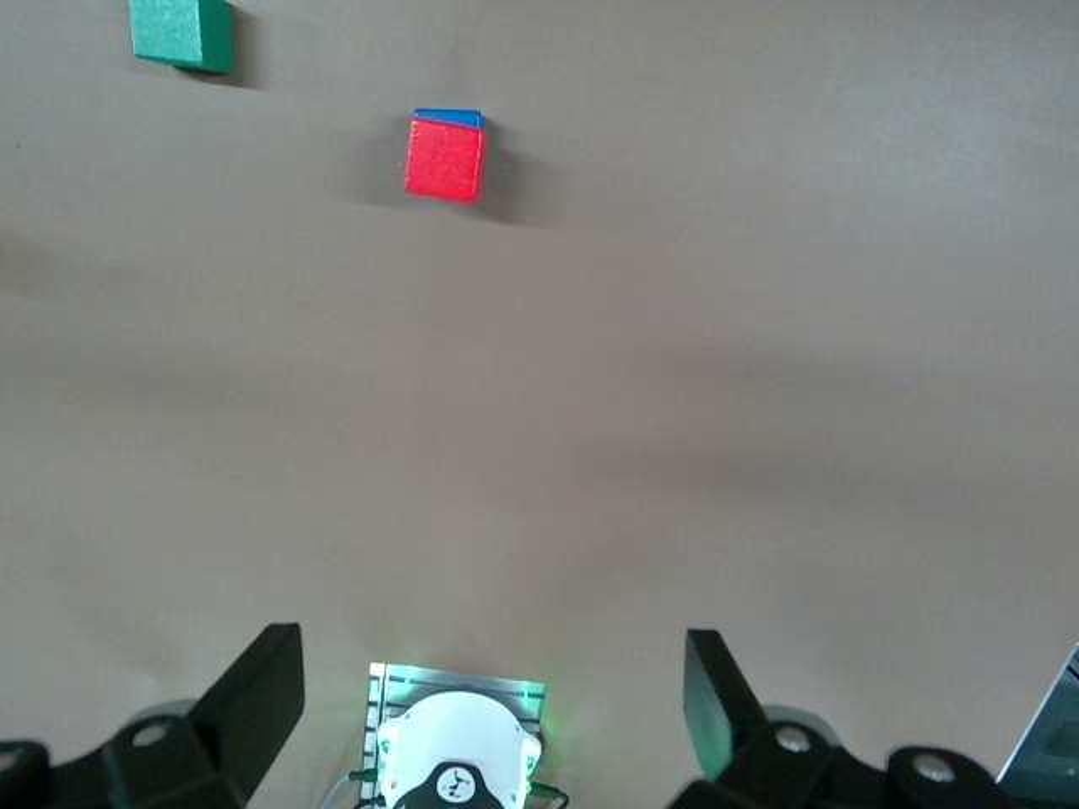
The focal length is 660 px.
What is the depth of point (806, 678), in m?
0.74
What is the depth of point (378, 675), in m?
0.73
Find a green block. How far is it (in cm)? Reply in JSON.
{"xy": [182, 31], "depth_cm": 45.8}
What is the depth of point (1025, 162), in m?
0.55
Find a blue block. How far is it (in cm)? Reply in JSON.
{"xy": [450, 115], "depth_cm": 48.3}
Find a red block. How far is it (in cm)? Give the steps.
Location: (447, 160)
Opposite edges: (439, 197), (450, 122)
Apparent size = √((450 − 439)² + (197 − 122)²) = 76 px
Real size ≈ 5.2 cm
Depth = focal length × real size ÷ apparent size = 660 × 5.2 ÷ 76 = 45.2 cm
